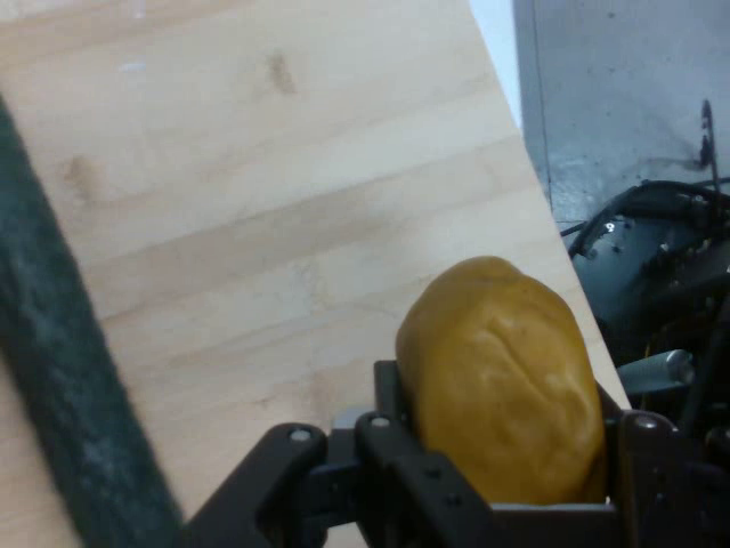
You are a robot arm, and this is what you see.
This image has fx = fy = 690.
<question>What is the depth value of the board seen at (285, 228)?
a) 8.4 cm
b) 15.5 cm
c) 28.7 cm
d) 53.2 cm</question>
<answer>c</answer>
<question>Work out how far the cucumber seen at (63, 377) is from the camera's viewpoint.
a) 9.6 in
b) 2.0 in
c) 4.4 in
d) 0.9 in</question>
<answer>a</answer>
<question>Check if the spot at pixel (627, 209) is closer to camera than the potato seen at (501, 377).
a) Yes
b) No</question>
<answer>b</answer>
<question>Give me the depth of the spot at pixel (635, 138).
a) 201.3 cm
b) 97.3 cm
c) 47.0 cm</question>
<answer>b</answer>
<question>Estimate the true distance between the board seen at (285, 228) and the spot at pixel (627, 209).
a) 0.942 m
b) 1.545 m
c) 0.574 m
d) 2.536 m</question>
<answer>c</answer>
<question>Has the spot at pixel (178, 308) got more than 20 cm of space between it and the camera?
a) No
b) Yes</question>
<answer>b</answer>
